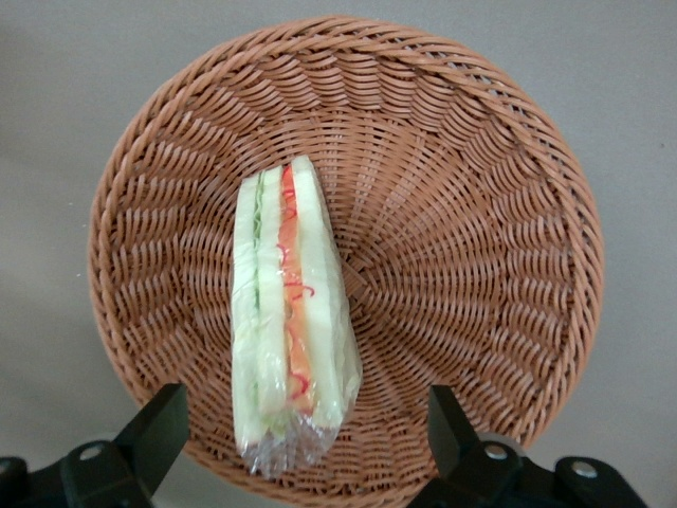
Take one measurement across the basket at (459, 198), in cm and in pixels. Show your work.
Physical size ≈ 29.2 cm
Opposite edges: (115, 370), (569, 150)
Size in pixels = sqrt((569 - 115)^2 + (370 - 150)^2) = 504 px
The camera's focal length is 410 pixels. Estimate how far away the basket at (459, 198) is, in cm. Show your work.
Depth = focal length * physical size / size in pixels = 410 * 29.2 / 504 = 23.8 cm
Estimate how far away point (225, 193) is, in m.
0.267
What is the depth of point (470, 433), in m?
0.115
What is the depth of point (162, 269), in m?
0.274
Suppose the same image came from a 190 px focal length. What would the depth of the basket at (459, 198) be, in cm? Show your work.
Depth = focal length * physical size / size in pixels = 190 * 29.2 / 504 = 11.0 cm
